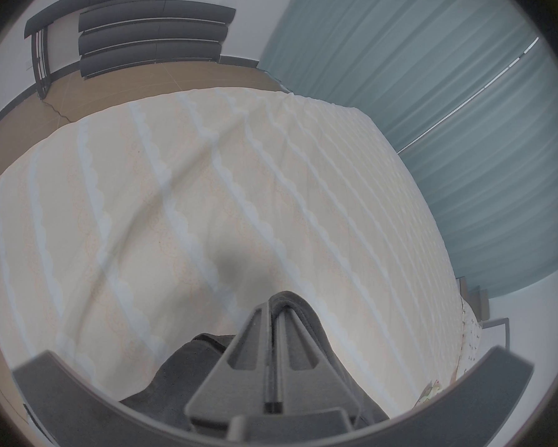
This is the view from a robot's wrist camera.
viewer distance to point (x=313, y=227) (meters): 0.222
point (x=261, y=205) camera depth (meters): 0.196
camera range to point (x=198, y=208) (meters): 0.155
depth reading for point (x=322, y=88) (meters): 1.153
viewer distance to point (x=326, y=308) (meters): 0.183
depth of point (x=269, y=133) (meters): 0.258
depth reading for point (x=297, y=289) (meters): 0.175
